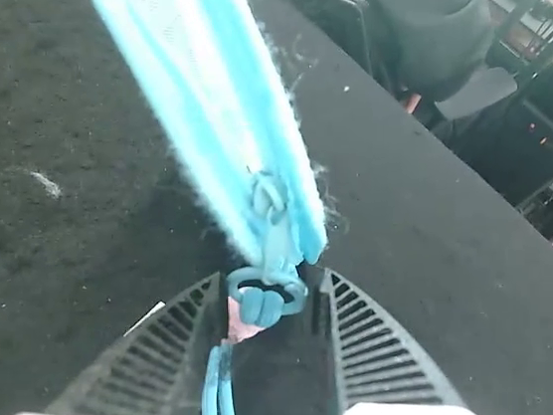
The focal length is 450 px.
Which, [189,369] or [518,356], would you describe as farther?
[518,356]

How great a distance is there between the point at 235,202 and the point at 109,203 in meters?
0.160

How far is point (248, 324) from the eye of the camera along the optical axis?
0.132m

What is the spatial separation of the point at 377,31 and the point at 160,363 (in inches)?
20.79

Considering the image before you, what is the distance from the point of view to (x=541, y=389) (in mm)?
296

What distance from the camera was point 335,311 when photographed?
0.113m

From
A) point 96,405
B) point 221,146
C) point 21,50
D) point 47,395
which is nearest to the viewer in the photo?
point 96,405

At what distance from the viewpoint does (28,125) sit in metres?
0.270

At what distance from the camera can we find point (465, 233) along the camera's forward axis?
357 millimetres

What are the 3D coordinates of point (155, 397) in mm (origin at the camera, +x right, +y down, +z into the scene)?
(-24, 37, 87)

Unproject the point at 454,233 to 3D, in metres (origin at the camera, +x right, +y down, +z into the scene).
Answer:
(0.139, 0.020, 0.352)

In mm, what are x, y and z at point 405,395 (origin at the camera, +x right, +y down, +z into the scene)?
(25, 36, 86)

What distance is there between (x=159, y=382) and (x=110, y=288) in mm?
156

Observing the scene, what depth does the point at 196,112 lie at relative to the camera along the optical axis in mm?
117

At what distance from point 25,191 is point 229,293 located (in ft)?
0.557

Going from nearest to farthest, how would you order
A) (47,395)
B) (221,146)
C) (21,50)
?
(221,146)
(47,395)
(21,50)

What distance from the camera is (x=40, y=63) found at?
30.0 centimetres

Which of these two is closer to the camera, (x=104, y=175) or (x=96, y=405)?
(x=96, y=405)

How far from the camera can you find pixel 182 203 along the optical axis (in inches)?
10.94

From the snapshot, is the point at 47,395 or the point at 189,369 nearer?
the point at 189,369

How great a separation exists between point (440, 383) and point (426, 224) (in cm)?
27.2

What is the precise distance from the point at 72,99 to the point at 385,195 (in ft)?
0.761

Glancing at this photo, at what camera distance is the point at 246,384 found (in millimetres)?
229
